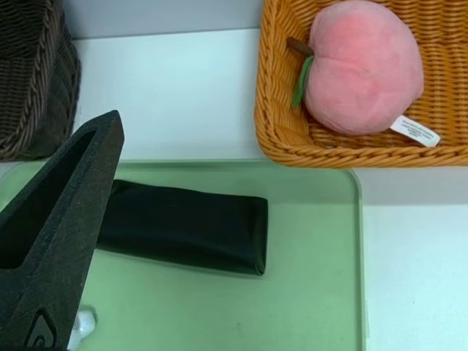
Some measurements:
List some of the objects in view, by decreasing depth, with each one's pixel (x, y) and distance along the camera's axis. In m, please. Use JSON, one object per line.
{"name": "black pouch", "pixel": [182, 226], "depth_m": 0.415}
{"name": "pink plush peach", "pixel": [366, 70], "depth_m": 0.382}

